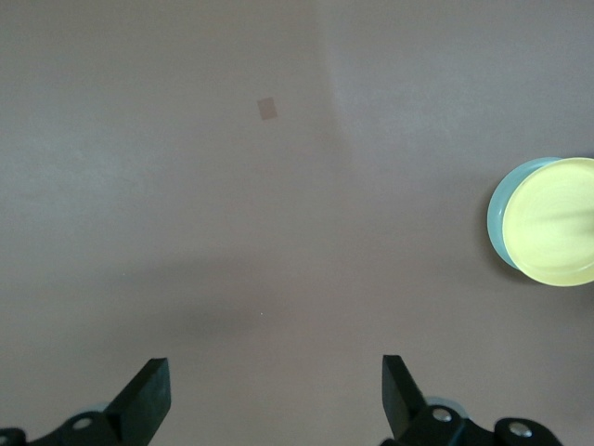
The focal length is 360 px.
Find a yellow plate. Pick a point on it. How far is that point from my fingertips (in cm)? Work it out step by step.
Where the fingertips would meet: pixel (277, 363), depth: about 16.4 cm
Yellow plate: pixel (549, 211), depth: about 54.0 cm
Forward = object depth - fingertip depth = 54.0 - 16.4 = 37.6 cm
Right of the fingertips: about 38.9 cm
Down from the fingertips: about -8.6 cm
Straight-line distance = sqrt(forward^2 + right^2 + down^2) = sqrt(37.6^2 + 38.9^2 + (-8.6)^2) = 54.8 cm
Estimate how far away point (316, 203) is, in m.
0.55
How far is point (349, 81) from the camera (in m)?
0.53
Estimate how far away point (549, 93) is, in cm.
53.0
